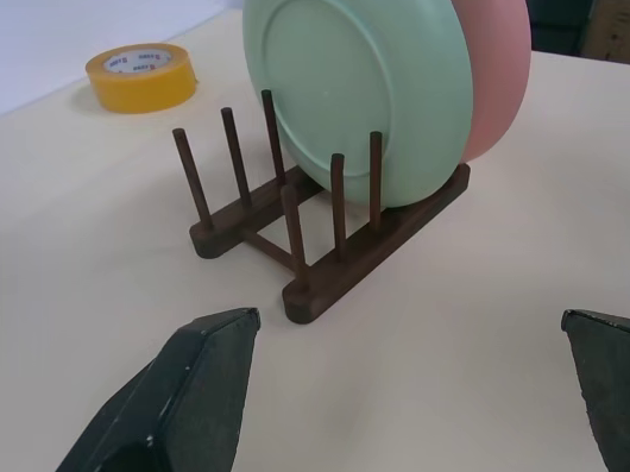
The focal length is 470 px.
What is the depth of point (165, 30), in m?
0.616
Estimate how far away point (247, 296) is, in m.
0.300
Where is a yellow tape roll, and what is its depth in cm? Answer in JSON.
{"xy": [144, 77], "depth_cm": 45.8}
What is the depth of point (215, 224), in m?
0.322
